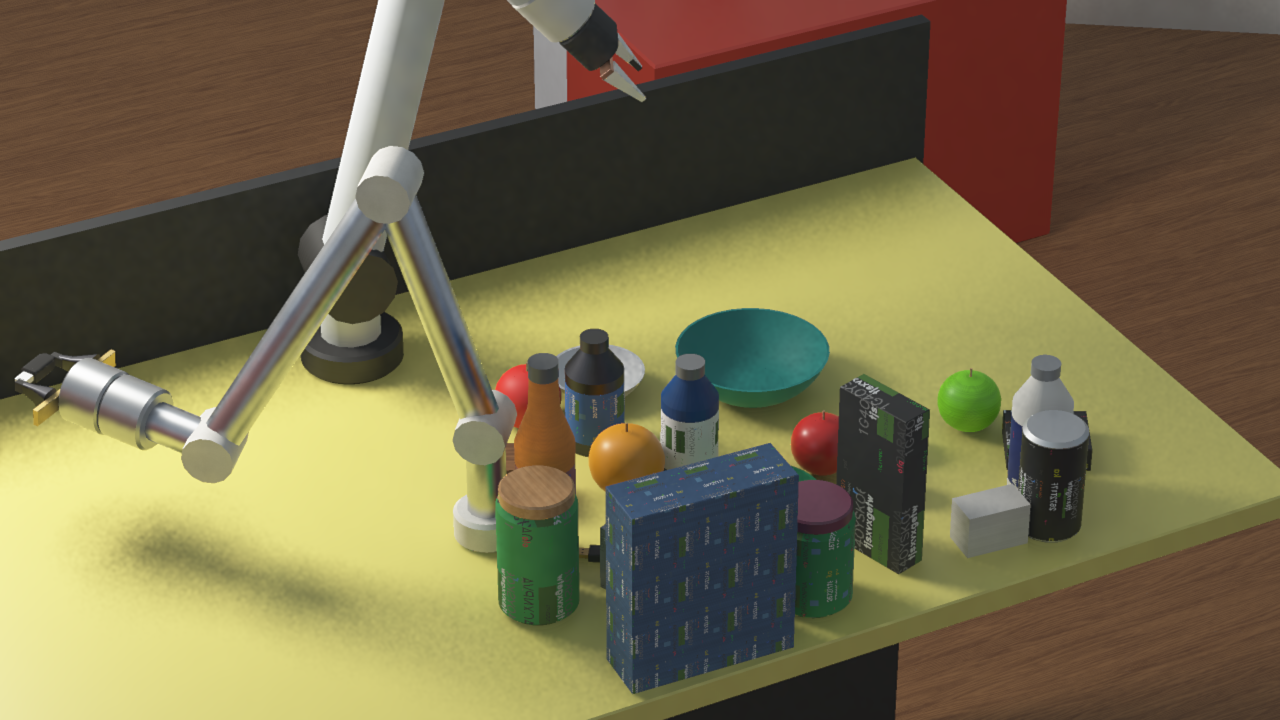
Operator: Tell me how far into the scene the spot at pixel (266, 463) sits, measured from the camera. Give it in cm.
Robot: 355 cm
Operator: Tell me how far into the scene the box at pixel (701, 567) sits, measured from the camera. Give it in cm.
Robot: 318 cm
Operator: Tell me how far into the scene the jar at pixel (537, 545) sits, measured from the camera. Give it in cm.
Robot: 326 cm
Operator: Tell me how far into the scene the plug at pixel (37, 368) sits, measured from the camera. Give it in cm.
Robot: 342 cm
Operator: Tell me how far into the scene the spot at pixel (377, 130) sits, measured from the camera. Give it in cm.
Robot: 354 cm
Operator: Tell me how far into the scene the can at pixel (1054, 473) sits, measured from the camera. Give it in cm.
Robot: 338 cm
